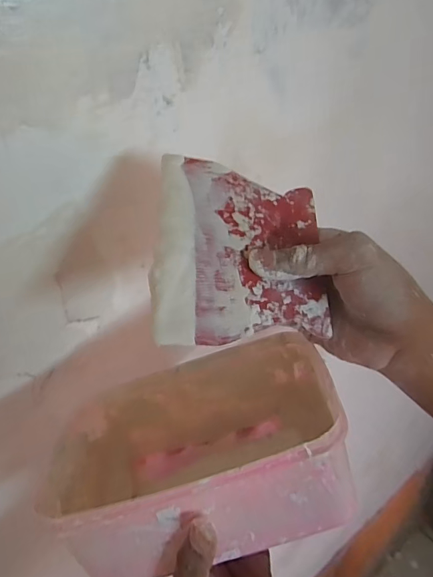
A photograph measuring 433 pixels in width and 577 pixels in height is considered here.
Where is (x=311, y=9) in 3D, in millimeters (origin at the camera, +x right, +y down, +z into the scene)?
(82, -243, 342)

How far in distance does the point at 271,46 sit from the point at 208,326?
25.5 cm

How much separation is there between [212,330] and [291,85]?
26.4 centimetres

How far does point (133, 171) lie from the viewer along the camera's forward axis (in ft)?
1.04

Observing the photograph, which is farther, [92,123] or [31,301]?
[31,301]

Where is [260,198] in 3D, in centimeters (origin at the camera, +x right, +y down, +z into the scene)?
(3.0, -6.1, 27.5)

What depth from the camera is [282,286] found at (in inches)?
10.02

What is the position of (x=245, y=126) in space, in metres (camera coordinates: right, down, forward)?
(0.026, -0.145, 0.360)

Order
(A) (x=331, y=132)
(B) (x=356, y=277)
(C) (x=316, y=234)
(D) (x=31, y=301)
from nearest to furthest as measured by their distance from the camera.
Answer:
(B) (x=356, y=277)
(C) (x=316, y=234)
(D) (x=31, y=301)
(A) (x=331, y=132)

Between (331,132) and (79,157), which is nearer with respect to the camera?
(79,157)

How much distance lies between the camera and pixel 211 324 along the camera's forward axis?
231mm

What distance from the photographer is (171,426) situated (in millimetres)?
338

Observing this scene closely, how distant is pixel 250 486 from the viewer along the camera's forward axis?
0.23 metres

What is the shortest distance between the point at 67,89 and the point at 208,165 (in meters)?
0.10

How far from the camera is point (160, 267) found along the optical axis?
23.4 centimetres

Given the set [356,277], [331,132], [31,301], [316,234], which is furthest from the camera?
[331,132]

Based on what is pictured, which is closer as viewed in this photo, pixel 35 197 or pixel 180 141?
pixel 35 197

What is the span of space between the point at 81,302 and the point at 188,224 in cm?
14.3

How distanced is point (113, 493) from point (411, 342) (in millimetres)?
230

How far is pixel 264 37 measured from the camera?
0.33 m

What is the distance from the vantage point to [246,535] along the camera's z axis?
25.2 centimetres

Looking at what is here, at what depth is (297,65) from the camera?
14.38 inches
